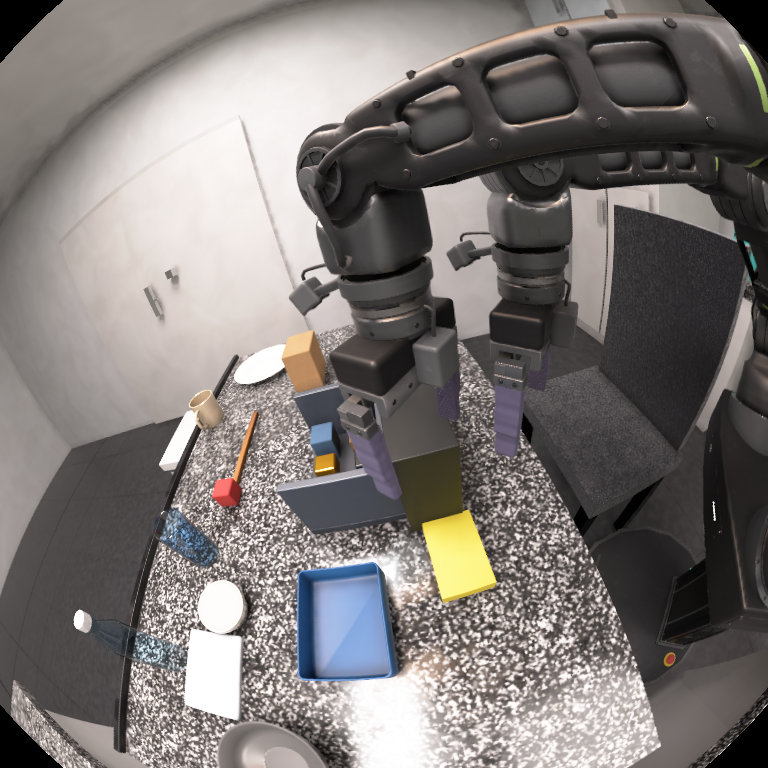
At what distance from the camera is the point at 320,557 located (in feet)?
1.510

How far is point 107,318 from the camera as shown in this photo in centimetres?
179.9

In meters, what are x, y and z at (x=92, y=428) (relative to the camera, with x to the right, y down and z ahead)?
(-3.658, 0.558, 2.492)

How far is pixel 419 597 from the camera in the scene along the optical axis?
37.3cm

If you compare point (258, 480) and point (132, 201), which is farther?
point (132, 201)

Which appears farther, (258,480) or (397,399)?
(258,480)

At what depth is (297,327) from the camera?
2.148 metres

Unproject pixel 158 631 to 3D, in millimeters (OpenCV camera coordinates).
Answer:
(-449, 493, 330)

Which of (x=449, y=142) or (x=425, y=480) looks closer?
(x=449, y=142)

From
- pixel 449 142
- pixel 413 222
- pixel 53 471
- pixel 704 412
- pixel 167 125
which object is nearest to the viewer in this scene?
pixel 449 142

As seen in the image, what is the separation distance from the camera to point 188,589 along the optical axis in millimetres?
417

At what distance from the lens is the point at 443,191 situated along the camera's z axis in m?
1.754

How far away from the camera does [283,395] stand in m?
0.904

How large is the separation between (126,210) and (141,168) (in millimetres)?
335

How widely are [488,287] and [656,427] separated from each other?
1732 millimetres

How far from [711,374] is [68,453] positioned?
5.930 meters

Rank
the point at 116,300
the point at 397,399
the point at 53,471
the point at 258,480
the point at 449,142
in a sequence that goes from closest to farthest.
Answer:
the point at 449,142, the point at 397,399, the point at 258,480, the point at 116,300, the point at 53,471

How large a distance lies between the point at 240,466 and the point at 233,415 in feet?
0.886

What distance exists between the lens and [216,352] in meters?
2.164

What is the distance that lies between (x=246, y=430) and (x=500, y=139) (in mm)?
872

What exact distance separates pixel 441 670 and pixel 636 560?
34.09 inches

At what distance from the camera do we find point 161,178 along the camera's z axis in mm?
1331

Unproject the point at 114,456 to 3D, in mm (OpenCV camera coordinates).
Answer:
(-2855, 768, 2225)
